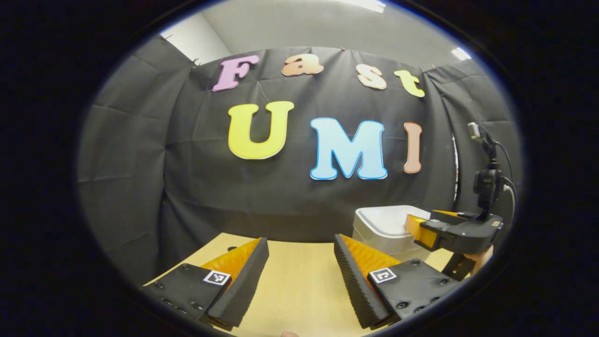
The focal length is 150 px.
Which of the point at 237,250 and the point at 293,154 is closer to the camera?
the point at 237,250

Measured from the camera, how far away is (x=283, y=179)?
71.9 centimetres

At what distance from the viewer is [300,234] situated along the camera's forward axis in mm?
713

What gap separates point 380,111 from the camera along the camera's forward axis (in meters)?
0.729

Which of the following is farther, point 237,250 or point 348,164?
point 348,164

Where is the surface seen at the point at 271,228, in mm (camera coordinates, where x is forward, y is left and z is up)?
(720, 139, -340)

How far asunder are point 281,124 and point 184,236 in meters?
1.086

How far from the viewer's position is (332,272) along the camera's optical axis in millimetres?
446

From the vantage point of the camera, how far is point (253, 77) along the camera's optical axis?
2.525 feet

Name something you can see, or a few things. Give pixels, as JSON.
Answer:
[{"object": "wooden table", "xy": [299, 299]}]

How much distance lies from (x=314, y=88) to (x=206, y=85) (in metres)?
0.787

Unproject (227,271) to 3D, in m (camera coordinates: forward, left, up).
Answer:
(0.073, 0.049, -0.079)

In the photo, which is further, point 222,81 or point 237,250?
point 222,81

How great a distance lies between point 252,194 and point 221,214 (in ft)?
0.818

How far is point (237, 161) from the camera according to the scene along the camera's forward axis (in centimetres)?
73.0

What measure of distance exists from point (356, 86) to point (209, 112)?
0.932 meters

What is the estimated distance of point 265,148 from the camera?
72.9cm

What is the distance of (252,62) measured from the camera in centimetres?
77.1
